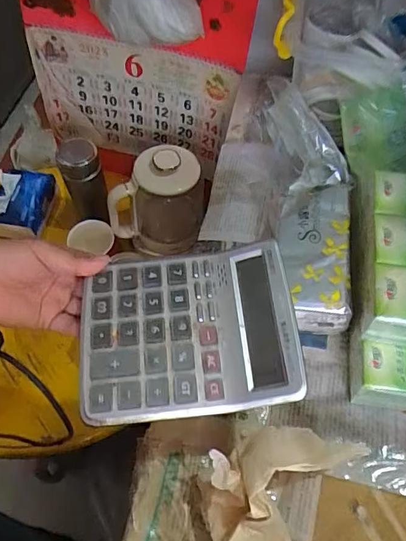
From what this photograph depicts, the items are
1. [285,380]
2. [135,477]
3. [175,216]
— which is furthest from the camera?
[175,216]

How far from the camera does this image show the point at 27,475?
1135 mm

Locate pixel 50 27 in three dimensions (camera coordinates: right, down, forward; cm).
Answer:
(-23.1, -36.9, 68.4)

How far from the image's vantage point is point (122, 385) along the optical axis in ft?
1.153

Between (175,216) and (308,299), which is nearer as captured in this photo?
(308,299)

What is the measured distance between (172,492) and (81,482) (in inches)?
31.95

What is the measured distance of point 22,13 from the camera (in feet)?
2.179

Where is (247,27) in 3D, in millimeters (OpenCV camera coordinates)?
(72, -390, 723)

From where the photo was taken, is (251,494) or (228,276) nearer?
(251,494)

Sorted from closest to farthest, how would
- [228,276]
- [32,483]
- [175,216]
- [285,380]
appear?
[285,380]
[228,276]
[175,216]
[32,483]

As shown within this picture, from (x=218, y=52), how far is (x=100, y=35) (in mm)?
187

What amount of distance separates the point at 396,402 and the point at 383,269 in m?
0.124

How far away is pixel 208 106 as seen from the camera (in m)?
0.794

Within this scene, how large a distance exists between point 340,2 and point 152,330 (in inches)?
20.87

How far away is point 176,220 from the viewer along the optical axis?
858 mm

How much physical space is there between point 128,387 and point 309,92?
1.352ft

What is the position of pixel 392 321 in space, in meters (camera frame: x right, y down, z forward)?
(0.156, 0.042, 0.380)

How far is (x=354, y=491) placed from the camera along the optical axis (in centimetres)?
40.2

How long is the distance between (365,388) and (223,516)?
159mm

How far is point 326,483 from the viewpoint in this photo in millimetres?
406

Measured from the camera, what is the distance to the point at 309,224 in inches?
18.95

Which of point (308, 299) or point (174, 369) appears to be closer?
point (174, 369)

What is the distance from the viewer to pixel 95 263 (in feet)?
1.270
